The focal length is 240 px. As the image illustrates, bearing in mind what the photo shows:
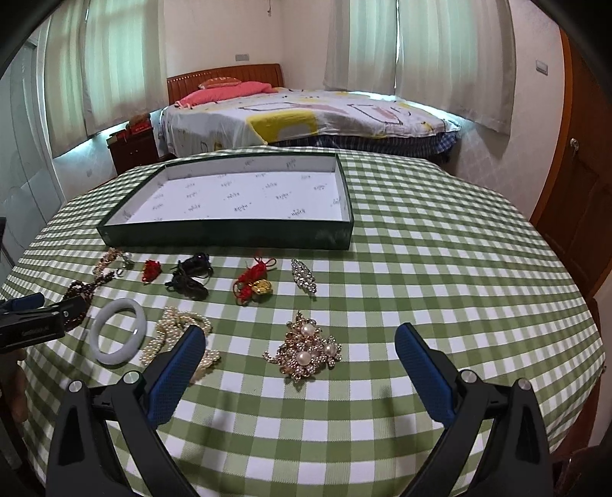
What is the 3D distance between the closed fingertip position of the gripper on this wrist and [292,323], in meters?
0.03

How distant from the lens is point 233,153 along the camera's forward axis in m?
0.52

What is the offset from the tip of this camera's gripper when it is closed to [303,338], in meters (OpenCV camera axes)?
(0.003, 0.013, 0.019)

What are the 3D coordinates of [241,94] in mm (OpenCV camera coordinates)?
(-522, -1539, 1693)

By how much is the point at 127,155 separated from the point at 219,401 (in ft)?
7.61

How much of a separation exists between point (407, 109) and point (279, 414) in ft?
5.00

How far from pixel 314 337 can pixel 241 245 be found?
0.431 ft

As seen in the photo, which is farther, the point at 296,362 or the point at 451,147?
the point at 451,147

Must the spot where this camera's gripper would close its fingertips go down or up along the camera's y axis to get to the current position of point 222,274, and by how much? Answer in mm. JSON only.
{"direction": "up", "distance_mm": 25}

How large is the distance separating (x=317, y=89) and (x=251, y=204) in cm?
240.1

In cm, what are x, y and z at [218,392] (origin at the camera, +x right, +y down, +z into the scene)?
(-5.3, 8.7, 13.4)

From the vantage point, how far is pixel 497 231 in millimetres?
269

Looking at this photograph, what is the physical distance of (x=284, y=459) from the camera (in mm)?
100

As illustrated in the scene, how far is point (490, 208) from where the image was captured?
32.4 cm

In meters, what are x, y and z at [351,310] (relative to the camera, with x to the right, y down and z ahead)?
(0.042, 0.038, 0.182)

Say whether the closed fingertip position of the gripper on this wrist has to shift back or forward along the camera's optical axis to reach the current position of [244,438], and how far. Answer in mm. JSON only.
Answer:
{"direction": "back", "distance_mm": 19}

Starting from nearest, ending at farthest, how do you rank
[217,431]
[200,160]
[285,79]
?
[217,431] < [200,160] < [285,79]

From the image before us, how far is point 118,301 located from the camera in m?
0.18

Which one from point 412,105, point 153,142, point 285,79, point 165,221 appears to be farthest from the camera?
point 285,79

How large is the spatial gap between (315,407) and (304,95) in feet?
5.62

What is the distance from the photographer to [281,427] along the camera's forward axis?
0.12 metres

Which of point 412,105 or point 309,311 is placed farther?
point 412,105

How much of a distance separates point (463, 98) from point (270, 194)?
1572 mm

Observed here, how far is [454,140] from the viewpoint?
42.83 inches

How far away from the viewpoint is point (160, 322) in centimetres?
15.9

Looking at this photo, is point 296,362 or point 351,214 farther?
point 351,214

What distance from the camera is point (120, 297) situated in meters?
0.19
